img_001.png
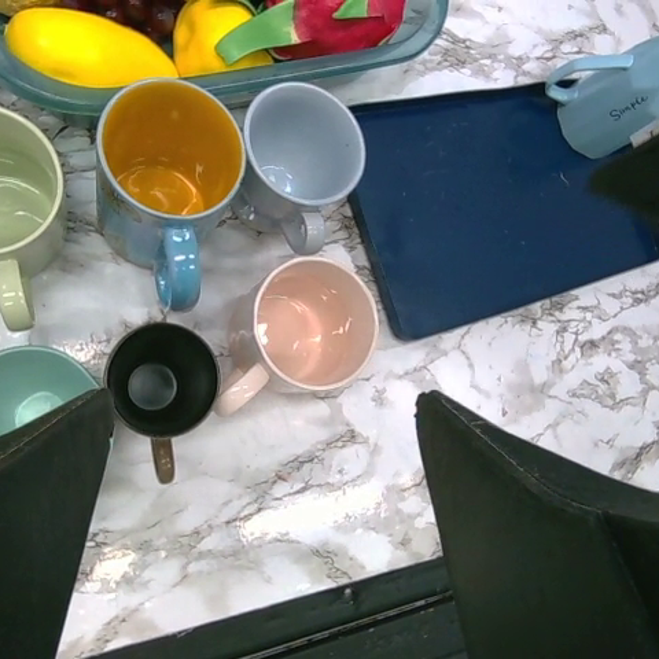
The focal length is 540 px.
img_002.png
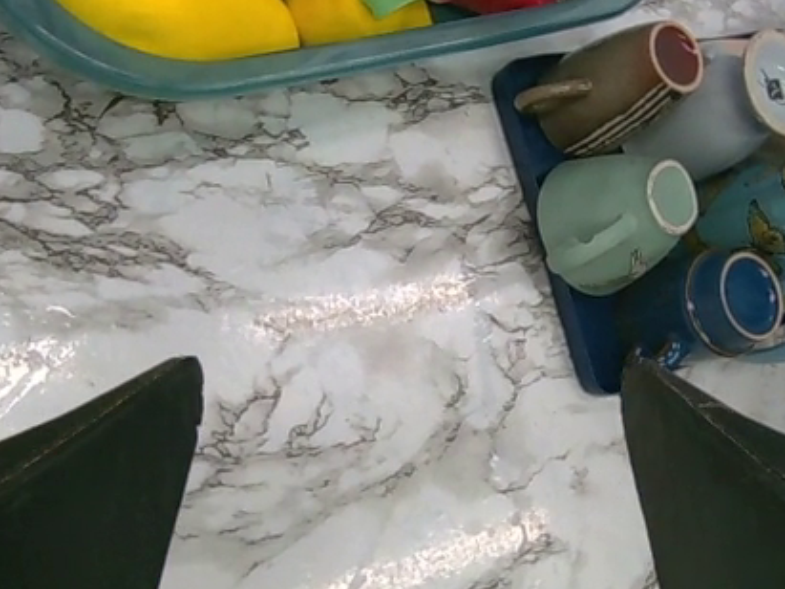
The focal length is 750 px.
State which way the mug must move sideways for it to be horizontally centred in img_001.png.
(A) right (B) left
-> A
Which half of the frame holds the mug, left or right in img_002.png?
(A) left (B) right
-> B
